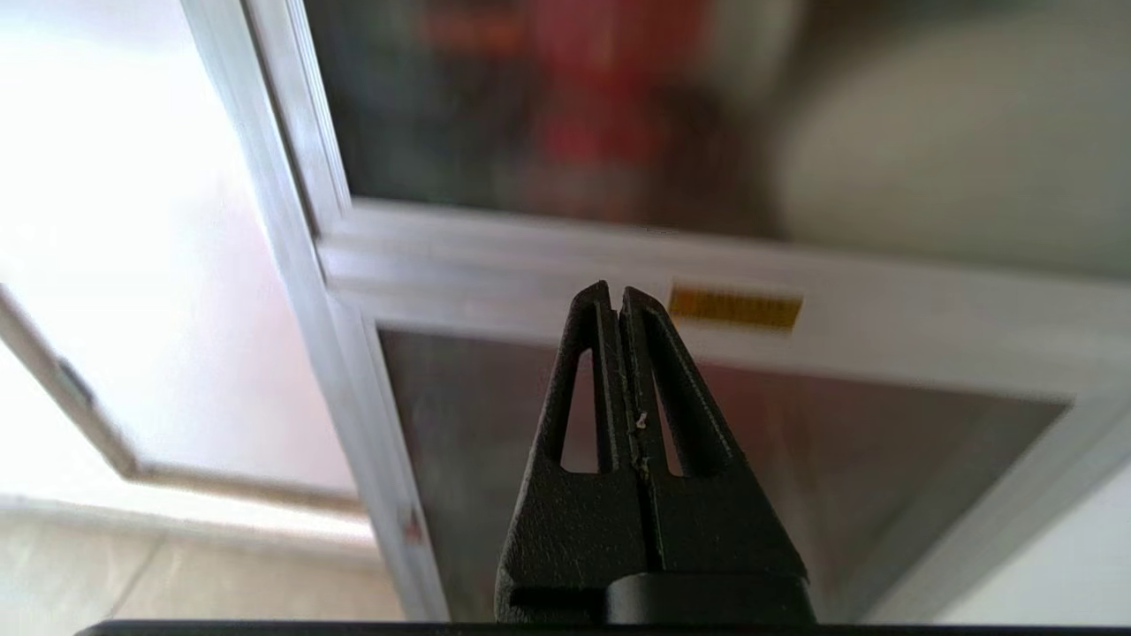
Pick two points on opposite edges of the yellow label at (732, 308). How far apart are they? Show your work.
True size: about 9.1 cm
Endpoints: (669, 302), (798, 315)
Size in the image = sqrt((798 - 669)^2 + (315 - 302)^2) = 130 px
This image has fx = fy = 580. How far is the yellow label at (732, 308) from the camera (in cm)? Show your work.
Depth = focal length * true size / size in the image = 580 * 9.1 / 130 = 40.6 cm
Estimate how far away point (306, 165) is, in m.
0.38
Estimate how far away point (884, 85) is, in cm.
30.8
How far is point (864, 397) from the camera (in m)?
0.45
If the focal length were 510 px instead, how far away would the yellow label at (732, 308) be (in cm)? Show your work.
Depth = focal length * true size / size in the image = 510 * 9.1 / 130 = 35.7 cm
